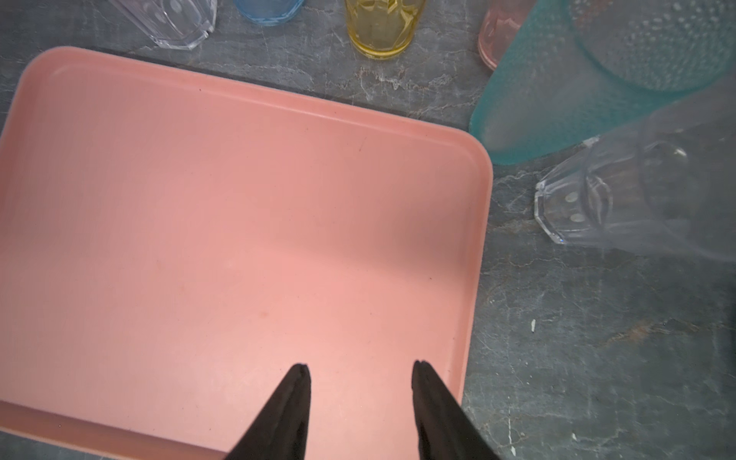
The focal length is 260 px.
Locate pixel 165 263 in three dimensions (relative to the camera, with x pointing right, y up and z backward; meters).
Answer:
(-0.153, -0.027, -0.204)

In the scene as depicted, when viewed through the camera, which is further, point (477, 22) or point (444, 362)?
point (477, 22)

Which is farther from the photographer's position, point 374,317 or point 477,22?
point 477,22

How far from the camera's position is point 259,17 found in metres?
0.23

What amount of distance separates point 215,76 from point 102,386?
24.2 centimetres

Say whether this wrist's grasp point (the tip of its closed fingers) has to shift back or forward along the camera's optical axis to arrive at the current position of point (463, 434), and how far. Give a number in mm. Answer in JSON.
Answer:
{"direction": "back", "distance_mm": 33}

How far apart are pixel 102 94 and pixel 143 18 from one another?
0.07 m

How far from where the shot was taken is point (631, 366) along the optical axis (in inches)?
8.01

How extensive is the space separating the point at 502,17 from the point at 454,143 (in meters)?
0.10

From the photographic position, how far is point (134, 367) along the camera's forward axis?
0.20 metres

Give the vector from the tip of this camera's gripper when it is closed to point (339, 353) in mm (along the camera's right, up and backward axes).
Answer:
(-15, -40, -105)

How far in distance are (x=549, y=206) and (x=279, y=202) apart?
0.21 m

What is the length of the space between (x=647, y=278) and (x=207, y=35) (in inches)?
16.42

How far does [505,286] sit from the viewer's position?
8.19 inches

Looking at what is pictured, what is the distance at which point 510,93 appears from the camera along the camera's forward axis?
6.07 inches

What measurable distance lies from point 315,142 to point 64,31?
0.782 feet

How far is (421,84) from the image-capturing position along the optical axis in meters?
0.22

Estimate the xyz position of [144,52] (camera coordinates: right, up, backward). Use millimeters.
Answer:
(-187, 143, -223)

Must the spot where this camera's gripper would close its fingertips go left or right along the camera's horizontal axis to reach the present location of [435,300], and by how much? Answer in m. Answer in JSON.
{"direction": "right", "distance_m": 0.061}

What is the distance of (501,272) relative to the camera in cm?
20.9

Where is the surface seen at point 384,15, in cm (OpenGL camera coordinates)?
(1.8, 14.1, -18.3)

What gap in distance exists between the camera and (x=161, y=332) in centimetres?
19.9

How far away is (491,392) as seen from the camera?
0.655 ft

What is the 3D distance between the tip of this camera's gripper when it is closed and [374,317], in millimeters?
109

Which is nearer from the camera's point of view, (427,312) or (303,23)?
(427,312)
